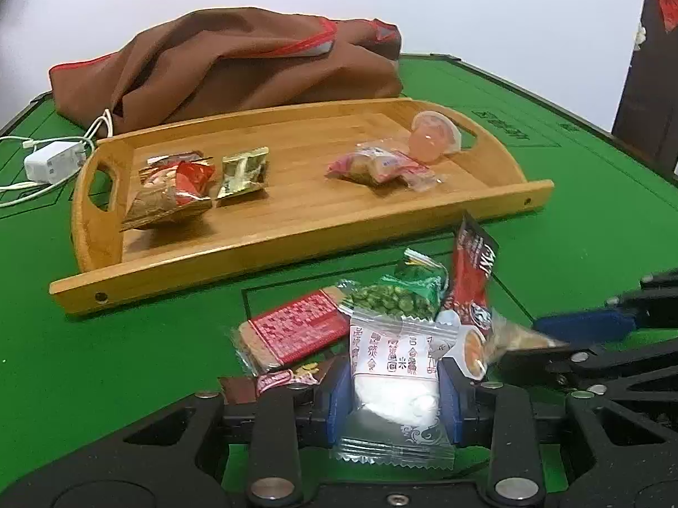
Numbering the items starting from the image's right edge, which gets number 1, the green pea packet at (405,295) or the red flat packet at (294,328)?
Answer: The green pea packet
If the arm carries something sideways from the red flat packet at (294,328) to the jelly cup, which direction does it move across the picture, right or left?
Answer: Right
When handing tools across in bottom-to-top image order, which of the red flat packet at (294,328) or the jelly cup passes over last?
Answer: The jelly cup
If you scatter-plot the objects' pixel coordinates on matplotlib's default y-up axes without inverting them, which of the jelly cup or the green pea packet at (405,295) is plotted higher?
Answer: The green pea packet
